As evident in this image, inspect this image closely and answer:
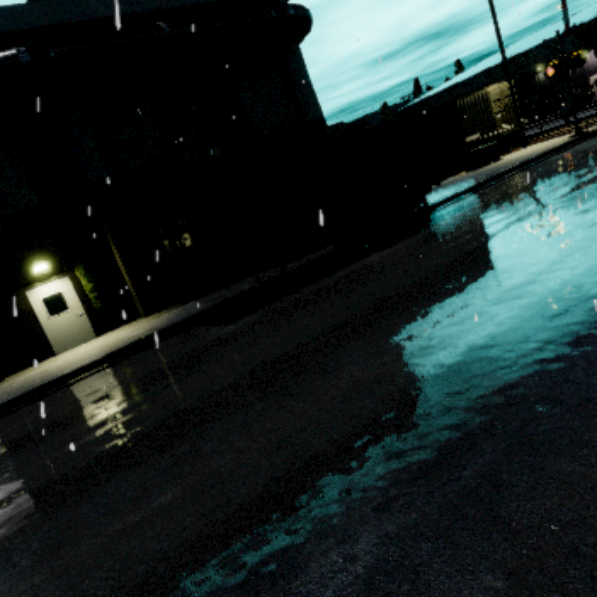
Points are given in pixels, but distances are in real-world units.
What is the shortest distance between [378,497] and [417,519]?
51 cm

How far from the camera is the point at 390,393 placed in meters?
6.53

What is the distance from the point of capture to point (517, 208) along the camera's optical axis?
52.4 feet

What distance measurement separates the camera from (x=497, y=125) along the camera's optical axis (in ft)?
115

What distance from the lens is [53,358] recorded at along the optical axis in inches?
723

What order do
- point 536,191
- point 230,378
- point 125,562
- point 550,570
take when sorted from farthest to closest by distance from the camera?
point 536,191, point 230,378, point 125,562, point 550,570

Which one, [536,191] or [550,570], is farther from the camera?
[536,191]

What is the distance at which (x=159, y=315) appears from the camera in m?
19.3

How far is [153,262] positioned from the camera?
2074 cm

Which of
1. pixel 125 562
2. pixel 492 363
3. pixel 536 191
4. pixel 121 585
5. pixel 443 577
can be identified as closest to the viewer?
pixel 443 577

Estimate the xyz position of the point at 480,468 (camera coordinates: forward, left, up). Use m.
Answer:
(4.44, -1.50, -1.43)

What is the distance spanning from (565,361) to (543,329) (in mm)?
1106

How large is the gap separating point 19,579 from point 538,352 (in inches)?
238

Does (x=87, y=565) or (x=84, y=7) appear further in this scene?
(x=84, y=7)

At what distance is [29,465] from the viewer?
871 centimetres

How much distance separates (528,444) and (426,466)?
34.1 inches

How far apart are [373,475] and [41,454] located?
6642 millimetres

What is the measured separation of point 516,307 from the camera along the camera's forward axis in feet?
26.1

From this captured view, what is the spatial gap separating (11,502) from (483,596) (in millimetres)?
6745

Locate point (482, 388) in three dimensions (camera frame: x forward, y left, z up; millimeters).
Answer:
(5832, -1966, -995)

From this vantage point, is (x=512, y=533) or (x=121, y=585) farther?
(x=121, y=585)

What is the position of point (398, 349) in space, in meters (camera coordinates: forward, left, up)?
(7.94, -1.45, -0.78)

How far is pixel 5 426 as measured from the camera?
12122mm
